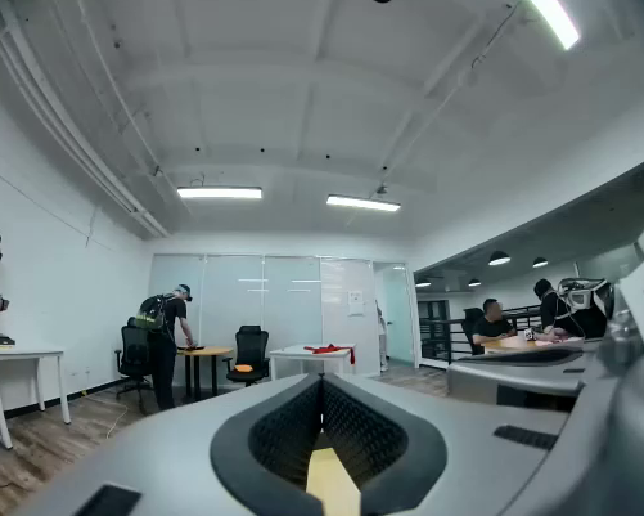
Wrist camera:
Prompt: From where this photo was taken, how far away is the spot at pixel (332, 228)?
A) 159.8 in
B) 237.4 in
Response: A) 159.8 in

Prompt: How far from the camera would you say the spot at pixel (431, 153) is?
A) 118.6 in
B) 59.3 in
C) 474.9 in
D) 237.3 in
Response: A) 118.6 in

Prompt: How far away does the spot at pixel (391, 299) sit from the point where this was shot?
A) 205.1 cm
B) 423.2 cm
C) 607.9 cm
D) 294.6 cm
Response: B) 423.2 cm

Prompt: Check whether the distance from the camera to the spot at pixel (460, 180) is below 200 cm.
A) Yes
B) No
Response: B) No

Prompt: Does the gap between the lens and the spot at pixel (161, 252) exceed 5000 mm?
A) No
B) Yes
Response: A) No

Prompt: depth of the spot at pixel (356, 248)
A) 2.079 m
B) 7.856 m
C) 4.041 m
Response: C) 4.041 m

